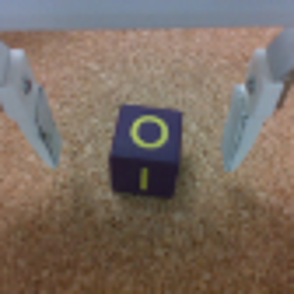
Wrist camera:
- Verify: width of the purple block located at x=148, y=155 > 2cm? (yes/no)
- yes
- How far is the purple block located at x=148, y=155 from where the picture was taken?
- 18cm
